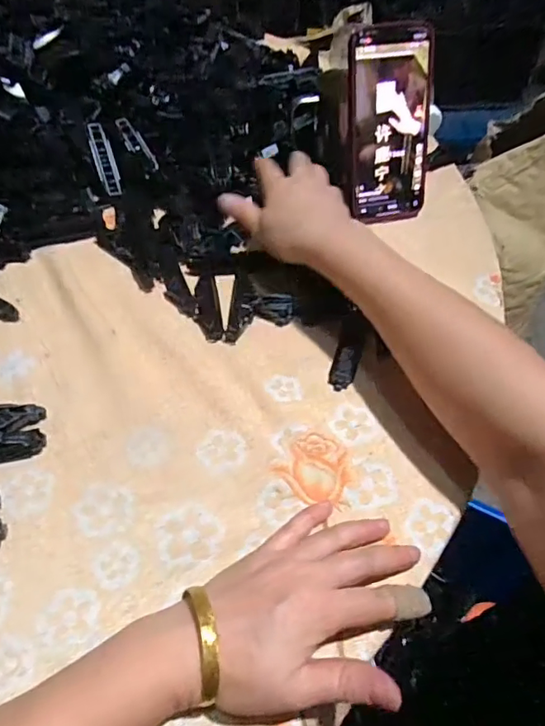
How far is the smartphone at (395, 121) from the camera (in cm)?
47.0
